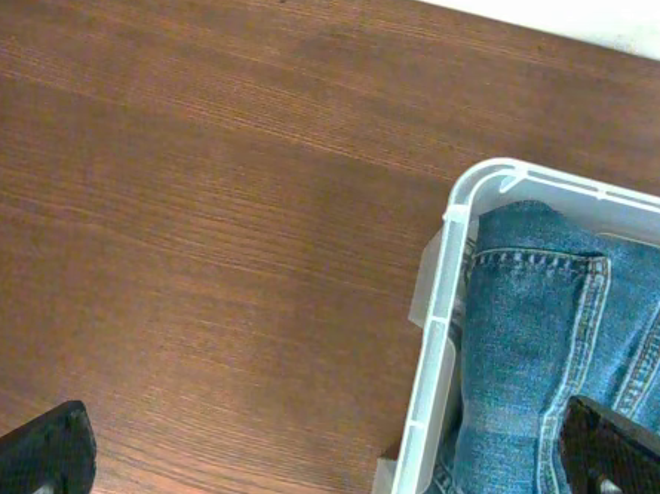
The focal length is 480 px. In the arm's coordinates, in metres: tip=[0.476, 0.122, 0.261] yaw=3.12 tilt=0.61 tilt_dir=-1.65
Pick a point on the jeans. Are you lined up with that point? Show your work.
Jeans: pixel (604, 321)
Where the gripper would land if lowered straight down: (314, 355)
Gap right in the picture ≈ 0.151 m
Gap up in the picture ≈ 0.024 m
Picture right, in the arm's axes = (cos(yaw), sin(yaw)) = (cos(3.12), sin(3.12)) = (-1.000, 0.022)
Picture up, in the arm's axes = (-sin(yaw), cos(yaw)) = (-0.022, -1.000)
Move = gap right * picture right + gap up * picture up = 0.151 * (-1.000, 0.022) + 0.024 * (-0.022, -1.000) = (-0.152, -0.021) m
Target = tip + move = (0.476, 0.122) + (-0.152, -0.021) = (0.324, 0.101) m
Length of the move = sqrt((-0.152)^2 + (-0.021)^2) = 0.153 m
Lined up (within 0.02 m)? 0.153 >= 0.02, so no
